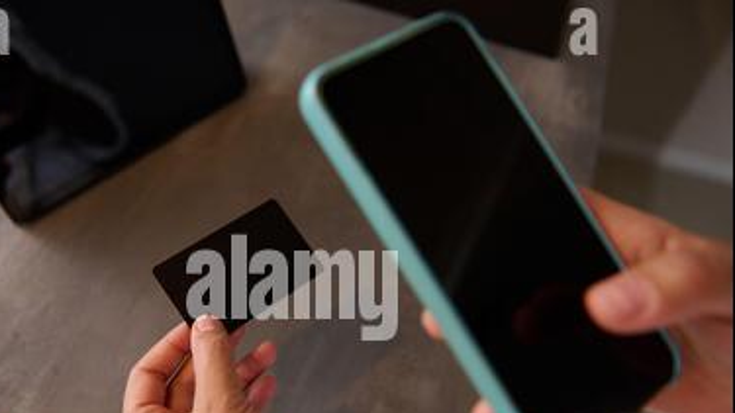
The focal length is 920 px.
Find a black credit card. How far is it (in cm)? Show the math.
Position in the image: (238, 269)
Endpoints: (171, 298), (304, 239)
Span in the image = √((304 - 171)² + (298 - 239)²) = 145 px
Actual span ≈ 7.4 cm
Distance from the camera = focal length × actual span / span in the image = 920 × 7.4 / 145 = 47.0 cm
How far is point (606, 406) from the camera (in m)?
0.39
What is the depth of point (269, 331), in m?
0.50
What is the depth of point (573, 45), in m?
0.60
